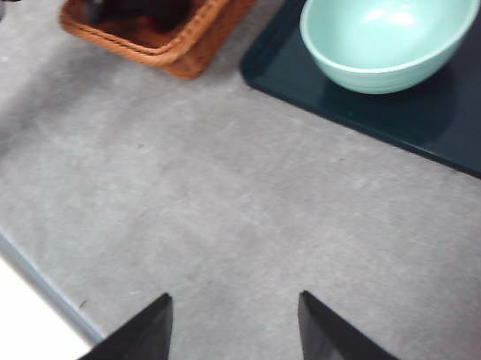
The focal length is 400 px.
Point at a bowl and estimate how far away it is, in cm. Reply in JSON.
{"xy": [373, 46], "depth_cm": 34.4}
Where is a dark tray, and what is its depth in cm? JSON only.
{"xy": [450, 119], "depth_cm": 29.9}
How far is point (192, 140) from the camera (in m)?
0.377
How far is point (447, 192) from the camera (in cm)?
28.2
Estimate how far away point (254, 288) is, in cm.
29.9
